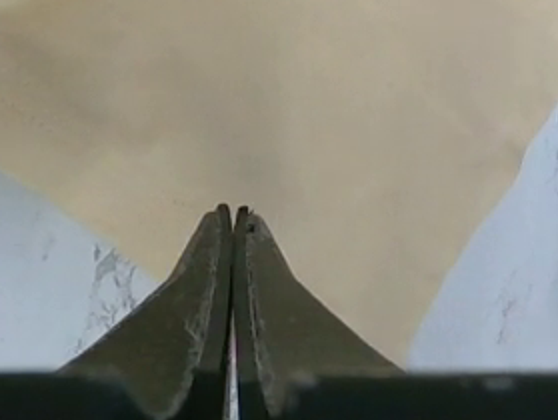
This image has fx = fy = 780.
The camera is separated from point (45, 81) by 19.5 cm.
The camera is separated from point (323, 135) by 24.6 cm.
The camera is separated from point (61, 35) by 19.3 cm.
